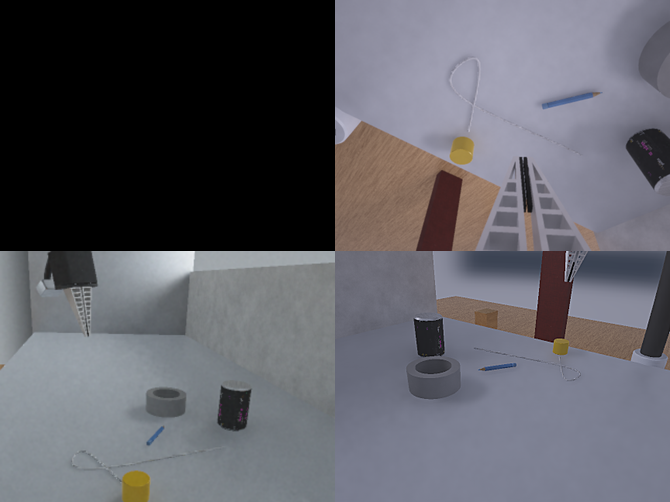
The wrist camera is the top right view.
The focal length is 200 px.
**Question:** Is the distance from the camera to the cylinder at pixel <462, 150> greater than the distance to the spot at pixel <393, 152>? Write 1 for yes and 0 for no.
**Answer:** 0

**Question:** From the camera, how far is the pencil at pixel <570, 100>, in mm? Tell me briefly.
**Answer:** Measured from the camera, the pencil at pixel <570, 100> is 348 millimeters away.

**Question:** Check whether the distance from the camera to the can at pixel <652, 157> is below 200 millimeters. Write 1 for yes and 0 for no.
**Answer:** 0

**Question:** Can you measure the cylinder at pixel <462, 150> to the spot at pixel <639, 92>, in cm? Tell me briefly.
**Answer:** Between the cylinder at pixel <462, 150> and the spot at pixel <639, 92>, the distance is 33.2 centimeters.

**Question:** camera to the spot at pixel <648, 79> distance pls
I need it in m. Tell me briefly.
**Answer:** The distance between the lens and the spot at pixel <648, 79> is 0.308 meters.

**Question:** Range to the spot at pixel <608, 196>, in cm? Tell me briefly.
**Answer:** In camera coordinates, the spot at pixel <608, 196> has a depth of 56.2 centimeters.

